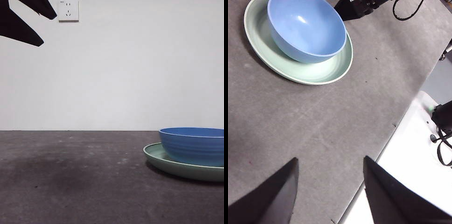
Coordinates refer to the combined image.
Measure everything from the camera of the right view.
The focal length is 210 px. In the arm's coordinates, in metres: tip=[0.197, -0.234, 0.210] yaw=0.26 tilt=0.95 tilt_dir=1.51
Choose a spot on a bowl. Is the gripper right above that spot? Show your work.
Bowl: at (305, 28)
Where the gripper would land: (273, 202)
Offset right in the image: about 0.014 m
Offset up in the image: about 0.311 m
Image right, in the arm's axes = (cos(yaw), sin(yaw)) = (cos(0.26), sin(0.26)) = (0.966, 0.257)
Image up, in the arm's axes = (-sin(yaw), cos(yaw)) = (-0.257, 0.966)
Move = offset right * image right + offset up * image up = 0.014 * (0.966, 0.257) + 0.311 * (-0.257, 0.966) = (-0.066, 0.304) m
Goal = tip + move = (0.197, -0.234) + (-0.066, 0.304) = (0.131, 0.070) m
Distance to move = sqrt((-0.066)^2 + 0.304^2) = 0.311 m
Lined up (within 0.02 m)? 0.311 >= 0.02, so no
